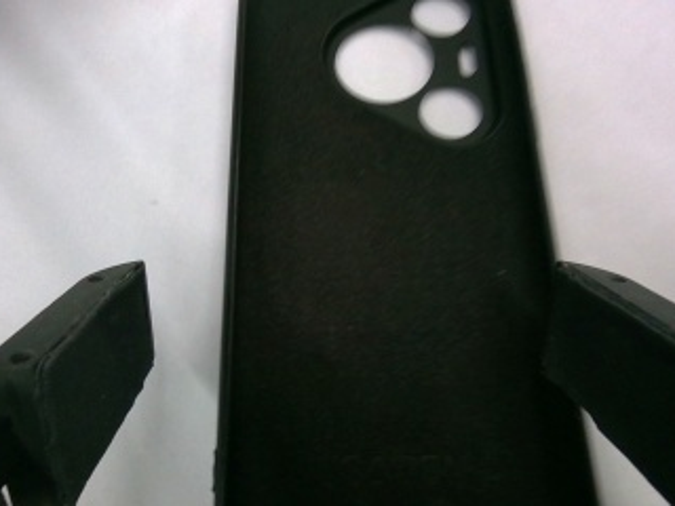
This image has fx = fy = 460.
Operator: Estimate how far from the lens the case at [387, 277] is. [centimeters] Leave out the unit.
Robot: 10.4
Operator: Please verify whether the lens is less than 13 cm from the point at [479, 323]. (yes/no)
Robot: yes
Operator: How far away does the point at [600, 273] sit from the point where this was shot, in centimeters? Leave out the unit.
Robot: 9.1
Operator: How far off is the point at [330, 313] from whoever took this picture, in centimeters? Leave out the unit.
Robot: 10.0
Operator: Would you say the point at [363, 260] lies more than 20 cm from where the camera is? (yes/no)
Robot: no
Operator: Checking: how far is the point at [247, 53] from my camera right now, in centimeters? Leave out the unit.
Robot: 14.1
